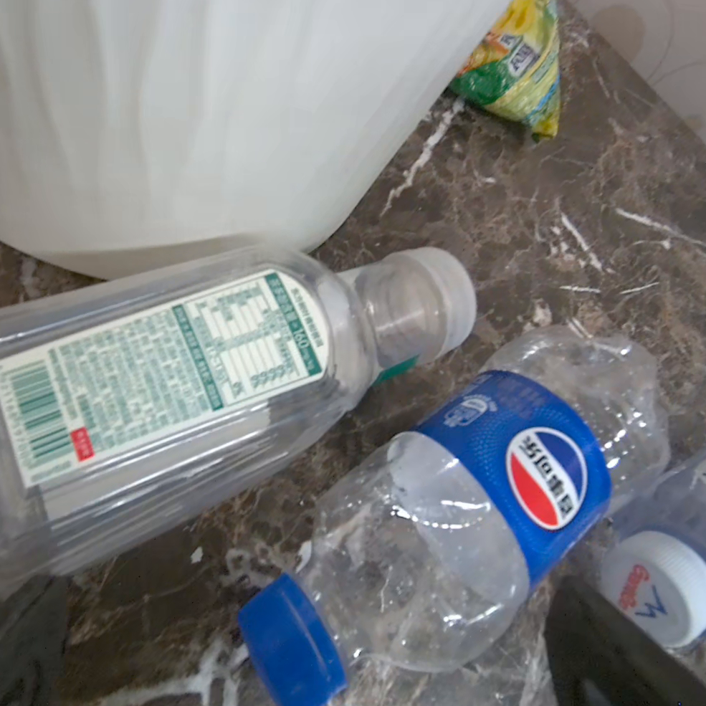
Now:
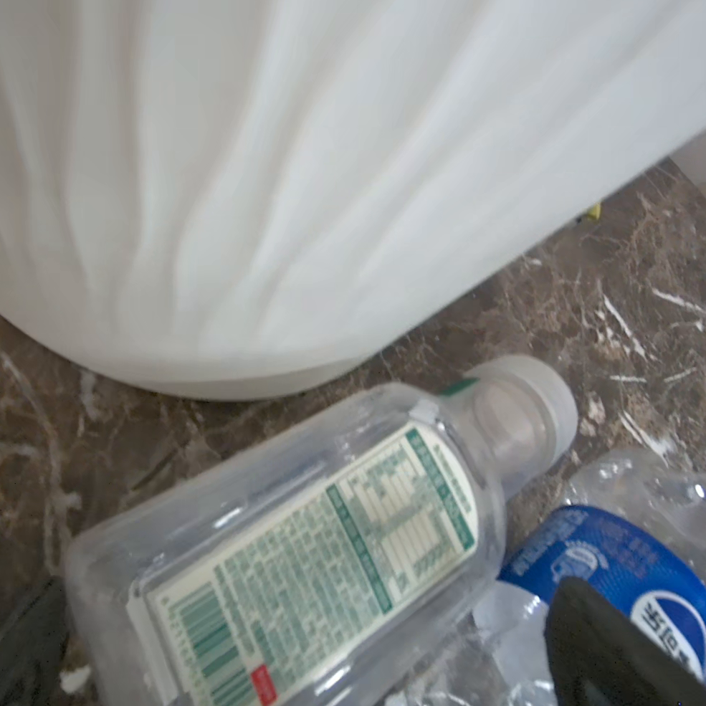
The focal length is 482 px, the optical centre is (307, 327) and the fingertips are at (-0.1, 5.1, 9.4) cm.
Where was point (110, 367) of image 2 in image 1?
[43, 247]
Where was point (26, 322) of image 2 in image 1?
out of view
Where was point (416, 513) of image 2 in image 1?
[262, 337]
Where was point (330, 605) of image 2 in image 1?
[159, 394]
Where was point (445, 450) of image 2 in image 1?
[304, 294]
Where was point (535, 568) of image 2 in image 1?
[433, 418]
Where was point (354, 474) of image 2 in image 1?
[203, 299]
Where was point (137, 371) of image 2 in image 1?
[60, 243]
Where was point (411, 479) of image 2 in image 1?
[261, 311]
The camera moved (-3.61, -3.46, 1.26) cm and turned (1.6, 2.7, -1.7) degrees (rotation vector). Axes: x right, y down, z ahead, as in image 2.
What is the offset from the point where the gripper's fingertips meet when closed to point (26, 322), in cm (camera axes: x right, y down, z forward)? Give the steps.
Match in image 1: out of view, so can't triangulate
Depth by eye ≈ 14.1 cm
Right of the camera = (x - centre x) × depth / focal length = (26 - 307) × 14.1 / 482 = -8.2 cm
Down from the camera = (y - centre y) × depth / focal length = (322 - 327) × 14.1 / 482 = -0.1 cm
Offset = (right, down, depth) - fingertips = (-8.2, -0.1, 14.1) - (-0.1, 5.1, 9.4) = (-8.1, -5.2, 4.7) cm
If I closed now, would that point be between the fingertips? no
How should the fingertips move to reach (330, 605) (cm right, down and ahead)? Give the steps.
Match in image 1: (159, 394)
Lens distortion: small
Without the rotation = (159, 394) rotated by (-1.6, -2.7, 1.7) degrees = (131, 404)
Disparity in y = 404 - 605 = -201 px
Pixels from centre = 404 - 327 = 77 px
Depth = (focal length × move down - pixels from centre × move ahead) / disparity = (482 × (-3.46) - 77 × 1.26) / (-201) = (-1667.72 - 97.02) / (-201) = -1764.74 / (-201) = 8.8 cm
Right of the camera ≈ 0.4 cm
Down from the camera ≈ 4.7 cm
Offset = (right, down, depth) - fingertips = (0.4, 4.7, 8.8) - (-0.1, 5.1, 9.4) = (0.5, -0.4, -0.6) cm
If I closed now, would that point be between the fingertips? yes
